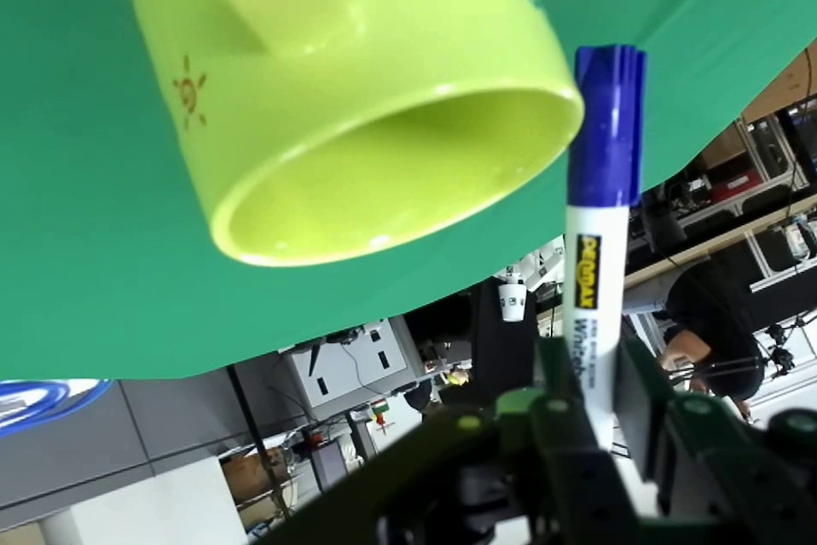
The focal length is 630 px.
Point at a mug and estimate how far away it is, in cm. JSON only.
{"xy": [343, 110], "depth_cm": 10.0}
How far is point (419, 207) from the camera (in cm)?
17.4
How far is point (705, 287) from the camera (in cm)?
340.7
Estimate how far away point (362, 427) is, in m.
3.42
